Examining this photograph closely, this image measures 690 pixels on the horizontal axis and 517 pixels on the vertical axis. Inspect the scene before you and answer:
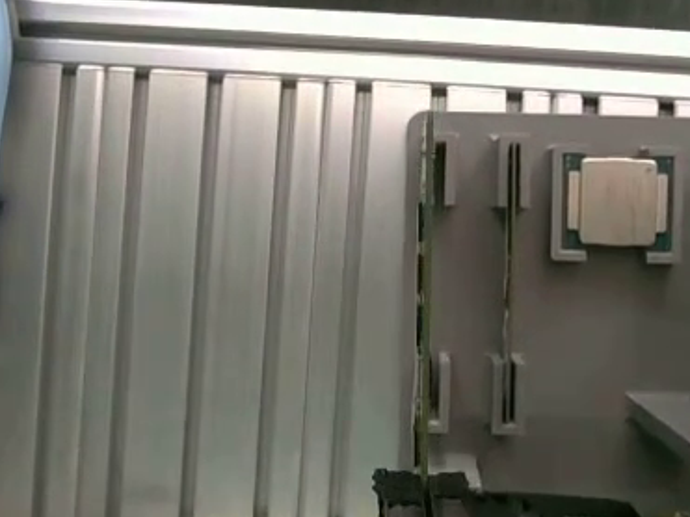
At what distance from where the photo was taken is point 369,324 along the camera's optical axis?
1.265ft

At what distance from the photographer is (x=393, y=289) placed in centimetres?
38.4

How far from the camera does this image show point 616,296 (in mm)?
370

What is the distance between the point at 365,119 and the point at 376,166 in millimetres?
26

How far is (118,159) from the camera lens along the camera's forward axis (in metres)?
0.394

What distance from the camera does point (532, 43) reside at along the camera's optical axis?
37.8cm

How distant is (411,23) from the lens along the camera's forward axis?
383 millimetres

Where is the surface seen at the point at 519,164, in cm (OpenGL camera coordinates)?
(8.5, 4.6, -35.2)

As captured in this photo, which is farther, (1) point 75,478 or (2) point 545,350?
(1) point 75,478

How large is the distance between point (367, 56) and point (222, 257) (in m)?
0.131

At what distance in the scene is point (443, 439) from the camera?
0.376 metres

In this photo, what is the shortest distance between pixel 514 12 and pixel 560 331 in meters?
0.955

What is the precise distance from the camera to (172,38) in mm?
397

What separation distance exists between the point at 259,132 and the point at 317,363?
12.5 centimetres

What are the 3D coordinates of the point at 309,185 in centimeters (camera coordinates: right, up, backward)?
(-1.8, 3.9, -38.7)

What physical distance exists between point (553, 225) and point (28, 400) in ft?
0.949

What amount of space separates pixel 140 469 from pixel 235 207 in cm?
14.7

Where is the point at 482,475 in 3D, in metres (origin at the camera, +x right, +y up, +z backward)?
(0.070, -0.110, -0.374)

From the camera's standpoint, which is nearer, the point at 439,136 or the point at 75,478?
the point at 439,136

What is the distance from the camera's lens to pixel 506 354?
0.360 metres
